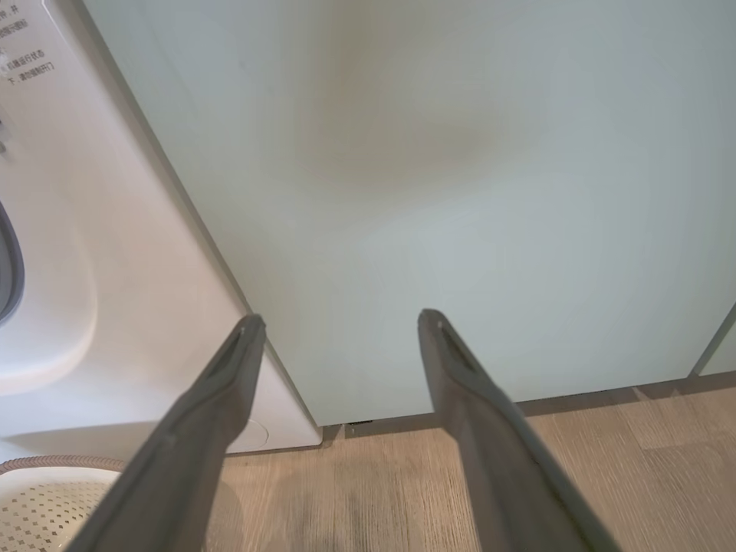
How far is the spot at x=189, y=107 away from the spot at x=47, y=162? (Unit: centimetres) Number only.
10.1

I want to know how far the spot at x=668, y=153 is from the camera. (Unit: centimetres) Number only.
24.0

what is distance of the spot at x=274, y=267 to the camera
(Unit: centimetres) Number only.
27.9

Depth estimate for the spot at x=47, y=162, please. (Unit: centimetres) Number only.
21.2

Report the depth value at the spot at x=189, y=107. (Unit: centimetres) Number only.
19.9

